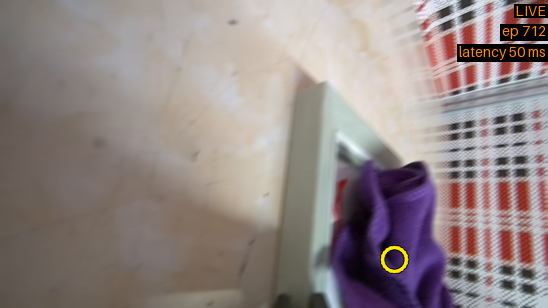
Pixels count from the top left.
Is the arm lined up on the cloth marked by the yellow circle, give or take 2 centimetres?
No.
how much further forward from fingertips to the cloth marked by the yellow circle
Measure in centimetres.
2.7 centimetres.
